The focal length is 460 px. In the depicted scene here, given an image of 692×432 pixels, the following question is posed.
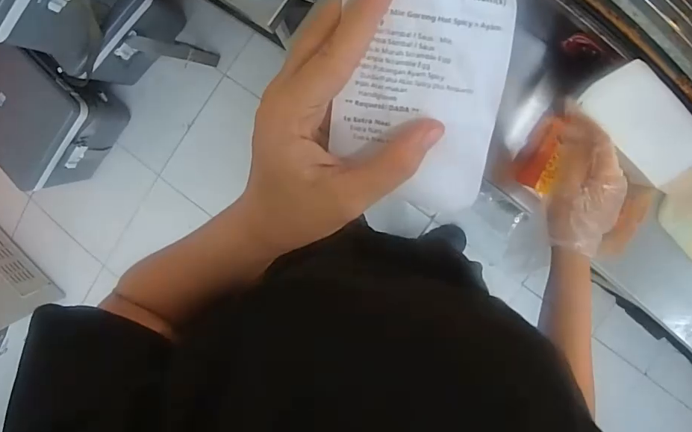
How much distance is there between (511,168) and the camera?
1.994ft

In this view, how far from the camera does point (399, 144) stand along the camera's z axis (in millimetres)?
206

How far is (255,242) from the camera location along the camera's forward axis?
0.24 m

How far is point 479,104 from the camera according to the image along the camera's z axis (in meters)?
0.21

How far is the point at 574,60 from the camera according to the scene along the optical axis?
1.668 ft

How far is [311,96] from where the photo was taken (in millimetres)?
186

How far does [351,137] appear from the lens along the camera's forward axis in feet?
0.72

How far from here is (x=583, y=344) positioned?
40.6 centimetres
